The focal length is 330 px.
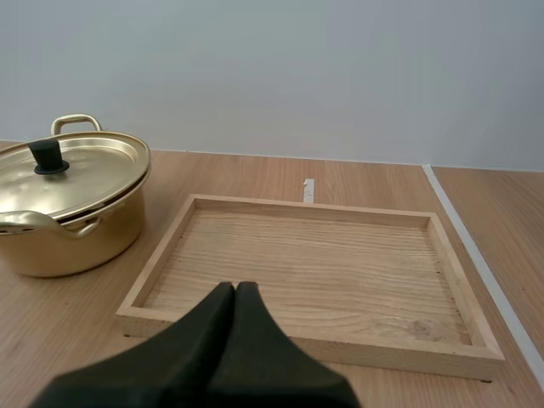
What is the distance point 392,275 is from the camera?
28.5cm

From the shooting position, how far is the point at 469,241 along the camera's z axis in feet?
1.094

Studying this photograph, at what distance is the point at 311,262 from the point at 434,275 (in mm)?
107

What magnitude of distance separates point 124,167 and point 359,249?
236 millimetres

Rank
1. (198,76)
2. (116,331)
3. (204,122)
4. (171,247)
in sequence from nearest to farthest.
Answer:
(116,331), (171,247), (198,76), (204,122)

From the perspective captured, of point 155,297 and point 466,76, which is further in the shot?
point 466,76

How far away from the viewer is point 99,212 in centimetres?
25.9

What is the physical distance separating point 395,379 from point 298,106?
33.9 cm

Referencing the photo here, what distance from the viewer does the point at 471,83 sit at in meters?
0.399

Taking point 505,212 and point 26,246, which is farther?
point 505,212

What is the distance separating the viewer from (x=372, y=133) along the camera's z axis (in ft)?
1.479

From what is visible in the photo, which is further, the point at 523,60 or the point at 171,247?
the point at 523,60

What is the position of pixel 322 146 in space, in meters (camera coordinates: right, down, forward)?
(0.069, -0.087, 0.471)

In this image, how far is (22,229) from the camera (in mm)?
221

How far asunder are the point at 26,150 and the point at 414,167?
0.471 meters

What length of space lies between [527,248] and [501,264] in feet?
0.150

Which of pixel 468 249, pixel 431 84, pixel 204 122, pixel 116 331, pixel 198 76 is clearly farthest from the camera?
pixel 204 122

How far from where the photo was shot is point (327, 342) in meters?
0.218

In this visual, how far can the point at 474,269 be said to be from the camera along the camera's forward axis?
30.1 cm

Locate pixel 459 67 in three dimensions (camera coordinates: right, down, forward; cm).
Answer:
(22.2, -16.7, 39.0)

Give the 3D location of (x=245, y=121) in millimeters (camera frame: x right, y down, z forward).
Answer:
(-40, -121, 462)

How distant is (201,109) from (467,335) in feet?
1.317

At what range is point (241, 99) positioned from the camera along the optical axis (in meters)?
0.445
